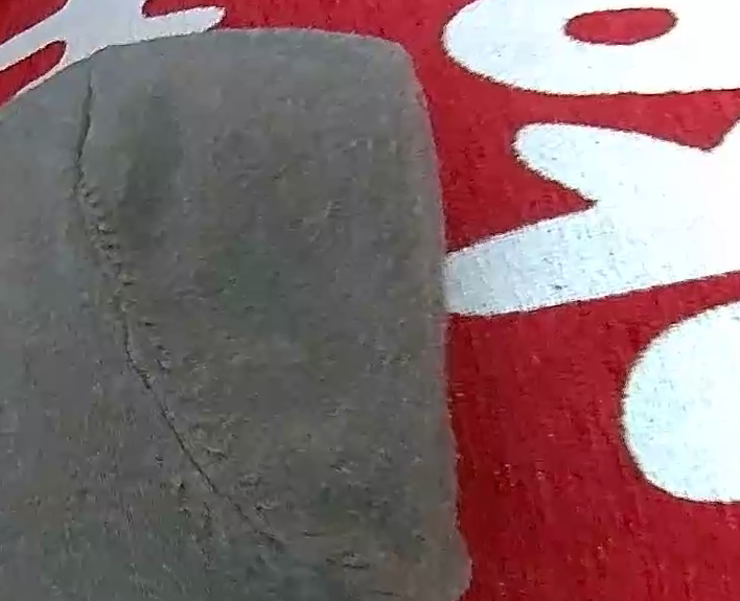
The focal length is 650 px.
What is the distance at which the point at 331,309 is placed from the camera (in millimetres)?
147

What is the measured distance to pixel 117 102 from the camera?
6.68 inches

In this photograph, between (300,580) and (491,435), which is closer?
(300,580)

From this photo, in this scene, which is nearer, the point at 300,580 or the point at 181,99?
the point at 300,580

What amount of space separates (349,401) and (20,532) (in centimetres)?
8.8

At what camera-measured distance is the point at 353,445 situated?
0.133m

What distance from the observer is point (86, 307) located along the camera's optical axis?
151 mm

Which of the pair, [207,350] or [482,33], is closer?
[207,350]

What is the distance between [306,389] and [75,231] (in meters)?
0.077

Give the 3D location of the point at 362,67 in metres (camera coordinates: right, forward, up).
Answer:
(-0.001, 0.170, 0.065)

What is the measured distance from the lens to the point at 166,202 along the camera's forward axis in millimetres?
158

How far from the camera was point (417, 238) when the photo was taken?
154 millimetres

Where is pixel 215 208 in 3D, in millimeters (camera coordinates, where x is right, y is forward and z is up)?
(-37, 156, 24)

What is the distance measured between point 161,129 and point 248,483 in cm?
9.7

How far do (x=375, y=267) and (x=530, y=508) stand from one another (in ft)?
0.247

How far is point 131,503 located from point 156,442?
15 mm

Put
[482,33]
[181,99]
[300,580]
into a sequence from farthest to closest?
[482,33] > [181,99] > [300,580]

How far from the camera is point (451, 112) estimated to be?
0.204 meters

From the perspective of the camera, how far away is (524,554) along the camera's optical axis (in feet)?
0.524

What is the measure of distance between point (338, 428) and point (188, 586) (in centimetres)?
4.8

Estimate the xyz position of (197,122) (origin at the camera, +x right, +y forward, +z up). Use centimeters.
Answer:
(-4.4, 16.3, 4.9)

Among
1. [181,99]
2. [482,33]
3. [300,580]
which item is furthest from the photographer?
[482,33]

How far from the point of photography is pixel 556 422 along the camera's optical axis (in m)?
0.167
